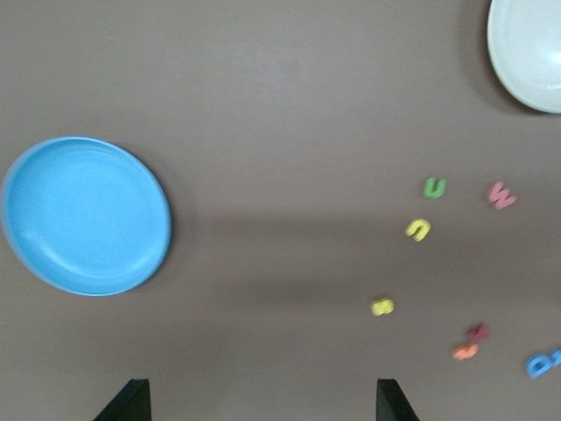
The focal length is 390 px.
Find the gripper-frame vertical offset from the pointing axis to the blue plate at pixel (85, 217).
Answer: 6.5cm up
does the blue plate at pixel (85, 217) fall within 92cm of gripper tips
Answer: Yes
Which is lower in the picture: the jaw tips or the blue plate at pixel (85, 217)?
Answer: The jaw tips
